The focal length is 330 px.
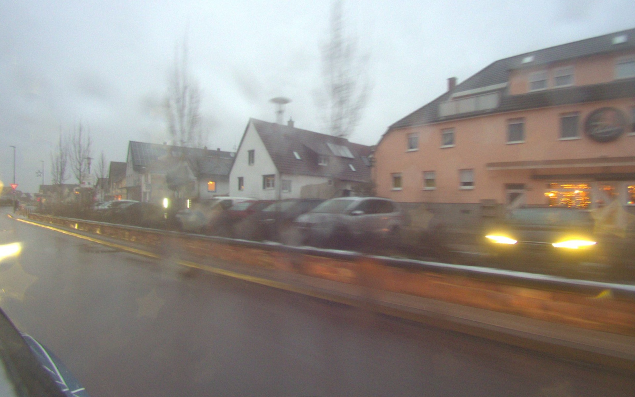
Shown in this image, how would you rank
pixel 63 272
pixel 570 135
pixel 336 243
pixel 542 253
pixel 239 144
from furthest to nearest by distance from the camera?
1. pixel 239 144
2. pixel 570 135
3. pixel 63 272
4. pixel 336 243
5. pixel 542 253

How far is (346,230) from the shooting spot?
7.05 m

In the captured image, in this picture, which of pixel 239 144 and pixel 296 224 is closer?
pixel 296 224

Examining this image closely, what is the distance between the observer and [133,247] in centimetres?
1183

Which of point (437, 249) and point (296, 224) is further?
point (296, 224)

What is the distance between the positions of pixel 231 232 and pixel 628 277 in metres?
7.85

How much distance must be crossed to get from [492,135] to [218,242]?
1741 cm

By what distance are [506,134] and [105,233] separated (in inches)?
836

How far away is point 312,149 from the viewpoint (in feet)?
115

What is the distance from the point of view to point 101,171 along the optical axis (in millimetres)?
32598

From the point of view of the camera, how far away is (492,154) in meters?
19.3

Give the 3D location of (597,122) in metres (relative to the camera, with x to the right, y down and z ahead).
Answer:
(14.17, -3.62, 16.43)

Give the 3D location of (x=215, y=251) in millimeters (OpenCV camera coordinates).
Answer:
(-2498, 1368, 8505)

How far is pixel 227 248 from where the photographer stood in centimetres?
817

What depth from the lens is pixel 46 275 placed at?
299 inches

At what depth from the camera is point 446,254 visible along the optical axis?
548 centimetres

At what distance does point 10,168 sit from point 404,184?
48.7m

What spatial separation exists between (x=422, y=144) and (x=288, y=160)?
1300 cm

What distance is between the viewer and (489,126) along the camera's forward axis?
63.6 ft

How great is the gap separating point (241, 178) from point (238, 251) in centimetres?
2552

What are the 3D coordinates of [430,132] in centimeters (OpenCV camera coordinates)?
(779, -413, 2176)

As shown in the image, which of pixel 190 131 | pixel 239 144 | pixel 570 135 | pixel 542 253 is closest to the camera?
pixel 542 253

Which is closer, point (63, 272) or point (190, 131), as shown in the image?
point (63, 272)
